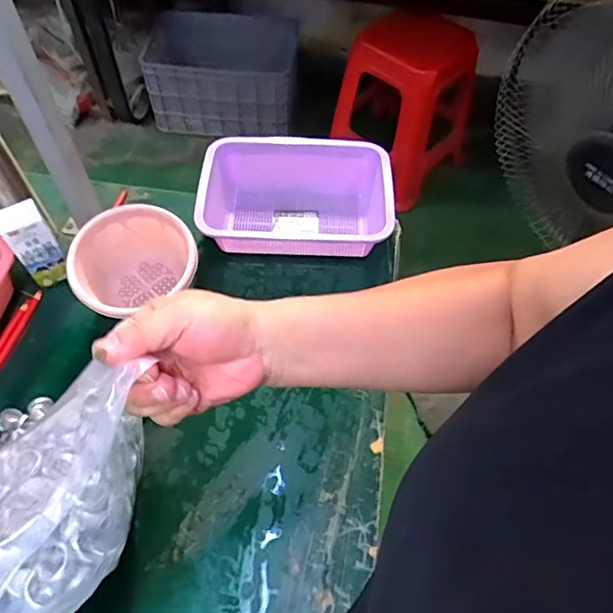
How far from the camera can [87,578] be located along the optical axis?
14.23 inches

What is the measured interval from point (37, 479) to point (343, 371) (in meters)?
0.25

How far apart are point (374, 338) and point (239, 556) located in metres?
0.33

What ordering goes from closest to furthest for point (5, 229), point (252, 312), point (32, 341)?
1. point (252, 312)
2. point (5, 229)
3. point (32, 341)

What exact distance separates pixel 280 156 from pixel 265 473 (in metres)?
0.45

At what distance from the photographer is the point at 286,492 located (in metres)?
0.56

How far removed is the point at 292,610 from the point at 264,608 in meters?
0.03

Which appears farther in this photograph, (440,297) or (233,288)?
(233,288)

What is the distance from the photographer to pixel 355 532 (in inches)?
21.42

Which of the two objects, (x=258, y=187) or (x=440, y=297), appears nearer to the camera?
(x=440, y=297)

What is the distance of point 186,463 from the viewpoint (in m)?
0.58

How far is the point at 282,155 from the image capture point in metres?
0.76

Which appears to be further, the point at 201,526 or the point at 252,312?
the point at 201,526

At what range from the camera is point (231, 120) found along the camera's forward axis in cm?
174.8

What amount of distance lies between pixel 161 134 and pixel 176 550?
1.58 metres

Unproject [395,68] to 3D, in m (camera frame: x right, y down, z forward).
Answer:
(0.240, -0.639, 1.370)

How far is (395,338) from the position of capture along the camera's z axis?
0.34 m

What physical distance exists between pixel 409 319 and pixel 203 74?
1.56 meters

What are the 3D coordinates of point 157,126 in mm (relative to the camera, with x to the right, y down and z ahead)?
(-530, -643, 1826)

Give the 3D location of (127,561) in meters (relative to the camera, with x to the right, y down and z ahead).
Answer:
(-0.182, 0.260, 0.522)

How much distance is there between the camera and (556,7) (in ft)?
1.90

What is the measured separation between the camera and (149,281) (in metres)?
0.69

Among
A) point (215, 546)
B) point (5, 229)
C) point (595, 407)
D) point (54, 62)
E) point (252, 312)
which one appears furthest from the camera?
point (54, 62)
